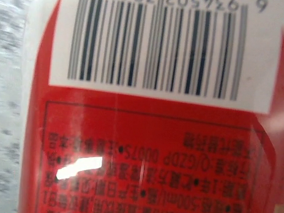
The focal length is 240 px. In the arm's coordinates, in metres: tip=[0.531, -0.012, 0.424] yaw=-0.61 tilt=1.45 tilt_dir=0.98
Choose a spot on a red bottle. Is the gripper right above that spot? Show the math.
Red bottle: at (157, 158)
Going straight down, the gripper lands at: (136, 211)
Offset right in the picture ≈ 0.009 m
Offset up in the picture ≈ -0.022 m (measured in the arm's xy plane; from this camera angle, the point appears above the landing spot)
Picture right, in the arm's axes = (cos(yaw), sin(yaw)) = (cos(-0.61), sin(-0.61)) = (0.820, -0.573)
Picture up, in the arm's axes = (-sin(yaw), cos(yaw)) = (0.573, 0.820)
Move = offset right * picture right + offset up * picture up = 0.009 * (0.820, -0.573) + (-0.022) * (0.573, 0.820) = (-0.005, -0.023) m
Goal = tip + move = (0.531, -0.012) + (-0.005, -0.023) = (0.526, -0.035) m
Length of the move = sqrt((-0.005)^2 + (-0.023)^2) = 0.024 m
Lined up (within 0.02 m)? 0.024 >= 0.02, so no
